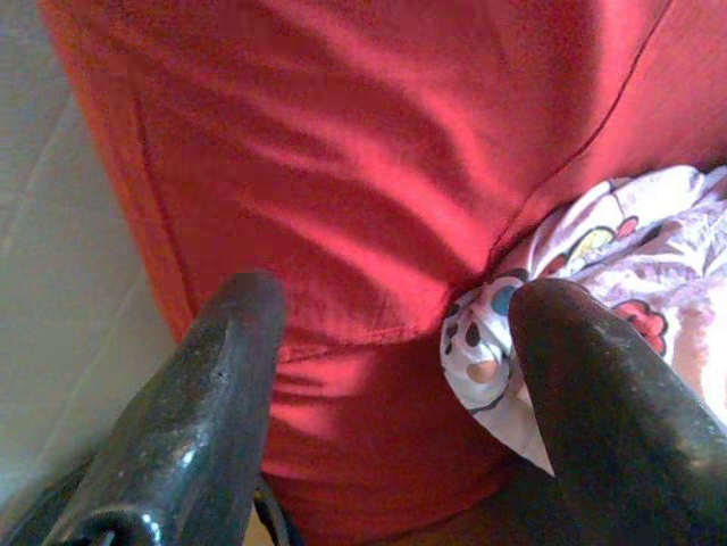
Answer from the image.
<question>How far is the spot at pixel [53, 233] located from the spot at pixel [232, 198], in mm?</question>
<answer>232 mm</answer>
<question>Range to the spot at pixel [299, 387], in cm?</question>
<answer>37.6 cm</answer>
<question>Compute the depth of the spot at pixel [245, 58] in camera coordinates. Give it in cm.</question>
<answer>16.0 cm</answer>
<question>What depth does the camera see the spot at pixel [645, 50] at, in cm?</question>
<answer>24.1 cm</answer>
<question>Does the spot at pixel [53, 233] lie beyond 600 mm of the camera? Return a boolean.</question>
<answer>False</answer>
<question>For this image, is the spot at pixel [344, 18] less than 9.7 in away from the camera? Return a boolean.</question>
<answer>True</answer>
